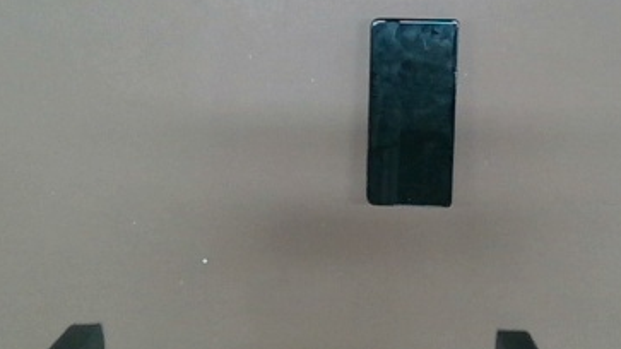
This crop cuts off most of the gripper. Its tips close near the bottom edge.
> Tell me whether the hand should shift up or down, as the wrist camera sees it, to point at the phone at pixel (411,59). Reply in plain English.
Up, as the camera sees it.
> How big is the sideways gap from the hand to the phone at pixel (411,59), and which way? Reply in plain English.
65 mm right.
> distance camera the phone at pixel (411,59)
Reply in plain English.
543 mm.
